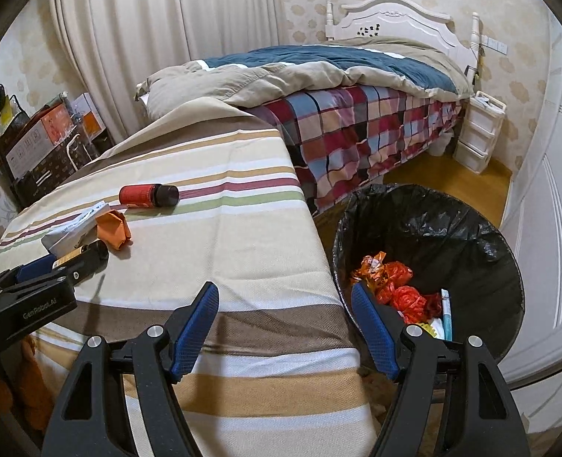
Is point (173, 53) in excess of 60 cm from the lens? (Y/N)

Y.

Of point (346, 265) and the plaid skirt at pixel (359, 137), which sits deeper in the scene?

The plaid skirt at pixel (359, 137).

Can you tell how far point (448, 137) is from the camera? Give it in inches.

45.4 in.

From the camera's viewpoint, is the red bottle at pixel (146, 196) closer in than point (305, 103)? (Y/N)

Y.

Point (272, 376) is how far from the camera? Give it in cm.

9.8 cm.

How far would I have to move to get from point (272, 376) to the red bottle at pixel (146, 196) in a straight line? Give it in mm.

182 mm.

